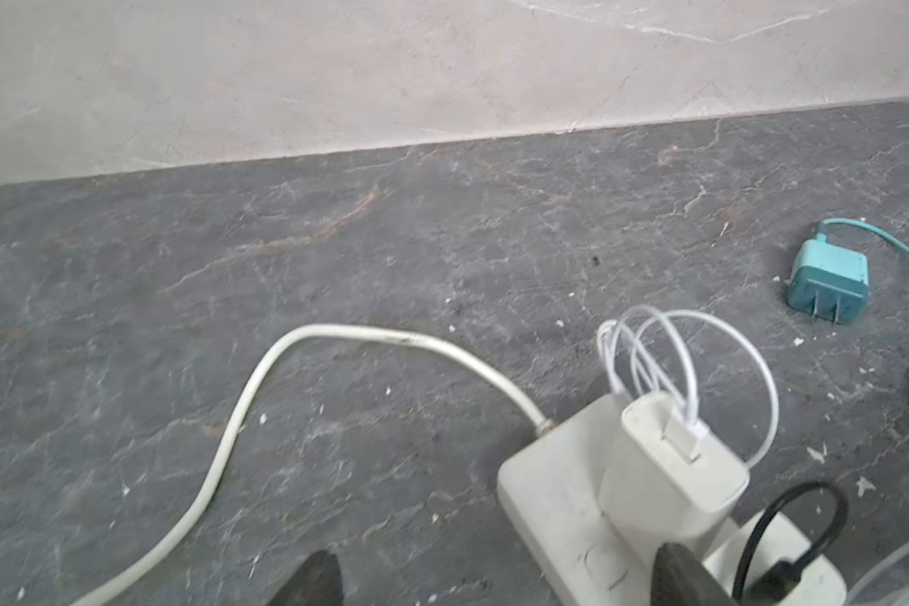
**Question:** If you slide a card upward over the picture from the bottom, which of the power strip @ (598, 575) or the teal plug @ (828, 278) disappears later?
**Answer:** the teal plug

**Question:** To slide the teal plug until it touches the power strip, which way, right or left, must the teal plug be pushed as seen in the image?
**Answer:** left

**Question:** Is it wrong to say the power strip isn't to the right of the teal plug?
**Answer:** no

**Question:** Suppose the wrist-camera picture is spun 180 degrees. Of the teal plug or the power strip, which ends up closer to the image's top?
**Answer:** the power strip

